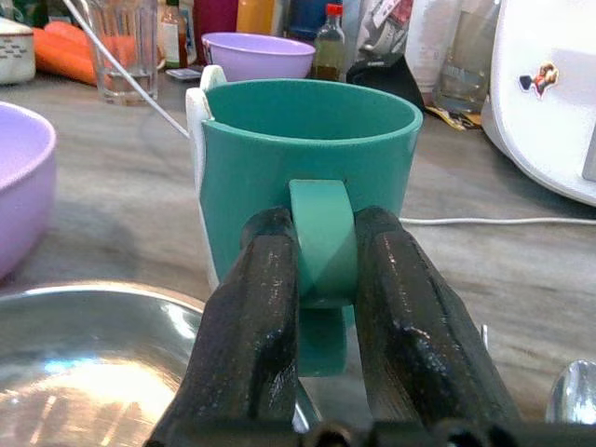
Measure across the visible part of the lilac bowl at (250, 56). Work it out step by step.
Real span ≈ 12.9 cm
Edges: (206, 56), (312, 56)
Span in the image = 312 − 206 = 106 px
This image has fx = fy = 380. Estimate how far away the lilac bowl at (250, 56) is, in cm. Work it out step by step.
Depth = focal length × real span / span in the image = 380 × 12.9 / 106 = 46.2 cm
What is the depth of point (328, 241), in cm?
8.7
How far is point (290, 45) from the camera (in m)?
0.527
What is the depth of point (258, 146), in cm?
10.6
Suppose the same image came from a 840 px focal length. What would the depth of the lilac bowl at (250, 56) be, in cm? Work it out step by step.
Depth = focal length × real span / span in the image = 840 × 12.9 / 106 = 102.2 cm
